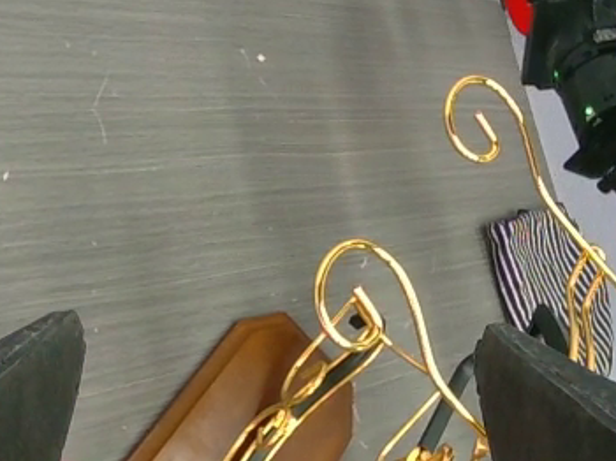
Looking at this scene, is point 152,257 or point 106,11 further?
point 106,11

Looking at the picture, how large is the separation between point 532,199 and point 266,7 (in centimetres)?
38.4

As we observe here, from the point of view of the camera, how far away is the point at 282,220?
59.9 cm

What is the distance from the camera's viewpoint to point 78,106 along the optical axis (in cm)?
51.9

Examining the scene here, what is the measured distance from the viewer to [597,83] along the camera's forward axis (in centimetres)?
45.4

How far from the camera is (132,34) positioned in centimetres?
56.3

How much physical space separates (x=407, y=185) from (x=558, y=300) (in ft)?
0.739

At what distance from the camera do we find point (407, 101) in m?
0.735

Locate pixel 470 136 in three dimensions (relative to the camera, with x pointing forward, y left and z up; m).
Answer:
(0.780, -0.181, 0.105)

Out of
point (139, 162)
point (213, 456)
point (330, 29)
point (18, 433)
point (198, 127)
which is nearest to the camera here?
point (18, 433)

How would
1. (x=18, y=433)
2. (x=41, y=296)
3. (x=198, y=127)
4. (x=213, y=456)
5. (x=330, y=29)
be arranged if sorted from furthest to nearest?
(x=330, y=29) > (x=198, y=127) > (x=213, y=456) > (x=41, y=296) > (x=18, y=433)

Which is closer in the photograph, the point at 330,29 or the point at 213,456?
the point at 213,456

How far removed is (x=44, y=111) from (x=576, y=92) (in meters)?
0.373

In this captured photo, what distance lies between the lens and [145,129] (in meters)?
0.546

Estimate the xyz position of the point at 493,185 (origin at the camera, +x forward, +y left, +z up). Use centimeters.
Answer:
(78.2, -20.8, 5.0)

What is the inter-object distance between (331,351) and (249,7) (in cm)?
32.3

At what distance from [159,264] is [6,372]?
42.0 centimetres

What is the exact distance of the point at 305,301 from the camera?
590 millimetres

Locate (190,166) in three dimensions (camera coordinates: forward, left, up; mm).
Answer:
(561, 95, 52)

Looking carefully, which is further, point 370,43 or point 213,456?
point 370,43

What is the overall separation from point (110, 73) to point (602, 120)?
0.361 m

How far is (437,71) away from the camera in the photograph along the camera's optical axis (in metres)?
0.778

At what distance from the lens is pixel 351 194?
65.4 centimetres
